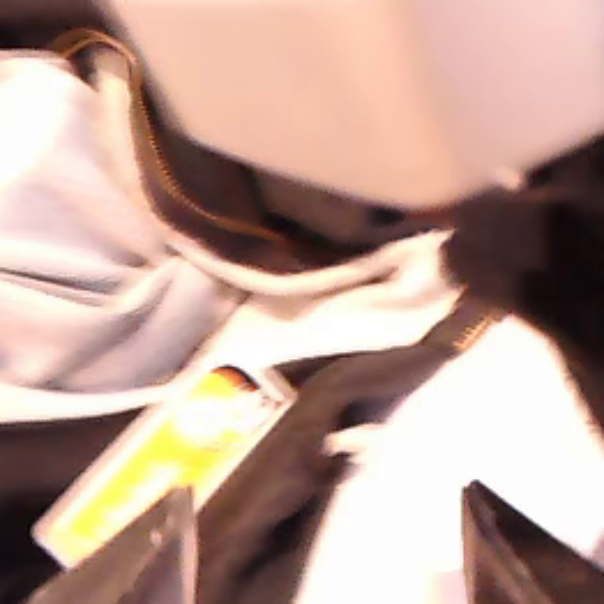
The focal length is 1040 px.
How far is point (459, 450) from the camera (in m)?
0.357
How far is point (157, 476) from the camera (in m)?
0.390
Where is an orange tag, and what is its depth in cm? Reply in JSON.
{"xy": [194, 439], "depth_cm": 39.5}
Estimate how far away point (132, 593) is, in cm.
10.2
